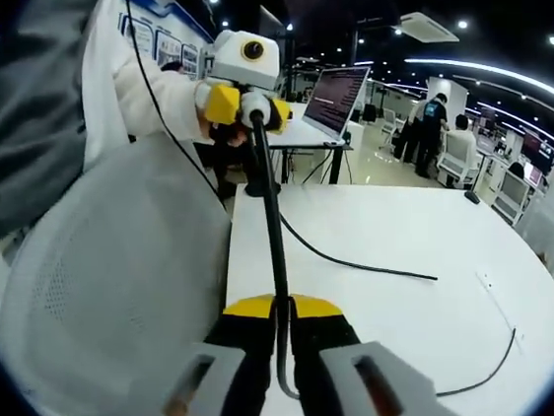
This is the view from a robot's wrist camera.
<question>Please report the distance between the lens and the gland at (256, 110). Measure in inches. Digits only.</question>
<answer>5.0</answer>
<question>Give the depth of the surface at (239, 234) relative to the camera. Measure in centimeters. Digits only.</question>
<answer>44.2</answer>
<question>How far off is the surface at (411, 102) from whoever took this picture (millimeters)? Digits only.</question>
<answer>4039</answer>
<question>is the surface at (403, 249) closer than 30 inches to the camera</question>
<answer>Yes</answer>
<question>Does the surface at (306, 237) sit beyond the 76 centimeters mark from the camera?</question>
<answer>No</answer>
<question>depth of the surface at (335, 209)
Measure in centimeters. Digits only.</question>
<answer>54.3</answer>
